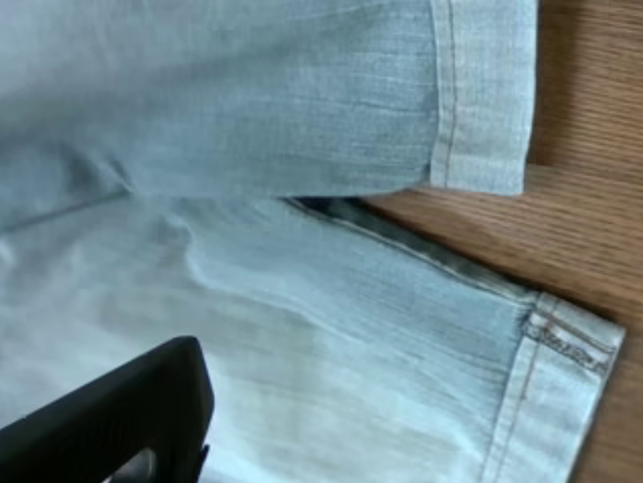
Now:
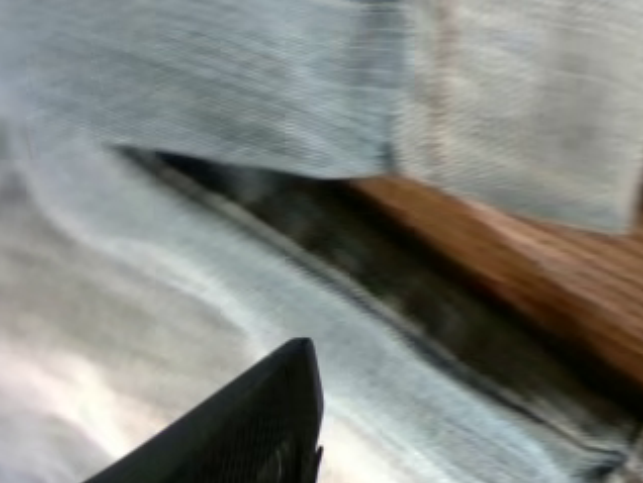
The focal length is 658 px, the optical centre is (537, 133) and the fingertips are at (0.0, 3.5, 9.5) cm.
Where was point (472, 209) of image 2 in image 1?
[456, 206]
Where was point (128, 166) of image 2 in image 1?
[288, 212]
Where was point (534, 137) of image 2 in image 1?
[485, 148]
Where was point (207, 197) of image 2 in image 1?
[332, 219]
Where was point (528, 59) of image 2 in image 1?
[484, 120]
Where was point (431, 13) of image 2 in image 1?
[449, 111]
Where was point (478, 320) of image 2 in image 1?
[464, 261]
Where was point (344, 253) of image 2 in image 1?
[400, 237]
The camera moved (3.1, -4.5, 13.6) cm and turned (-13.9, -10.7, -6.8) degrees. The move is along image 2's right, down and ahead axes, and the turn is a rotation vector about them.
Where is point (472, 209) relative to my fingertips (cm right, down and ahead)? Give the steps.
In image 1: (456, 206)
Lens distortion: small
Without the rotation = (456, 206) rotated by (13.9, 10.7, 6.8) degrees = (581, 43)
Disparity in y = 43 - 209 = -166 px
Pixels from centre = 43 - 133 = -90 px
Depth = (focal length * move down - pixels from centre * move ahead) / disparity = (658 * (-4.5) - (-90) * 13.6) / (-166) = (-2961 - (-1224)) / (-166) = -1737 / (-166) = 10.5 cm
Right of the camera = (x - centre x) * depth / focal length = (472 - 537) * 10.5 / 658 = -1.0 cm
Down from the camera = (y - centre y) * depth / focal length = (209 - 133) * 10.5 / 658 = 1.2 cm
Offset = (right, down, depth) - fingertips = (-1.0, 1.2, 10.5) - (0.0, 3.5, 9.5) = (-1.0, -2.3, 1.0) cm
If I closed now, would that point be between the fingertips? no
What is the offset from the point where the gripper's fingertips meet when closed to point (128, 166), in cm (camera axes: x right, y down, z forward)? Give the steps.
In image 1: (288, 212)
Lens distortion: small
Without the rotation = (288, 212) rotated by (13.9, 10.7, 6.8) degrees = (422, 30)
Disparity in x = 422 - 128 = 294 px
Pixels from centre = 422 - 537 = -115 px
Depth = (focal length * move right - pixels from centre * move ahead) / disparity = (658 * 3.1 - (-115) * 13.6) / 294 = (2039.8 - (-1564)) / 294 = 3603.8 / 294 = 12.3 cm
Right of the camera = (x - centre x) * depth / focal length = (128 - 537) * 12.3 / 658 = -7.6 cm
Down from the camera = (y - centre y) * depth / focal length = (166 - 133) * 12.3 / 658 = 0.6 cm
Offset = (right, down, depth) - fingertips = (-7.6, 0.6, 12.3) - (0.0, 3.5, 9.5) = (-7.6, -2.9, 2.8) cm
If I closed now, would that point be between the fingertips? no
